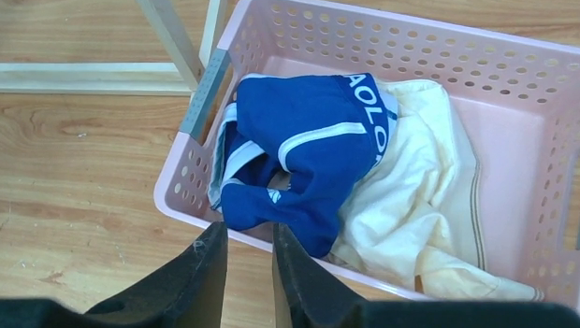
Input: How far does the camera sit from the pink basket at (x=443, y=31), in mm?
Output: 323
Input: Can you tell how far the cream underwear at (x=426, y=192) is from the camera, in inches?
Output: 12.6
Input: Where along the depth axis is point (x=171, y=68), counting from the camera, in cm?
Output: 36.7
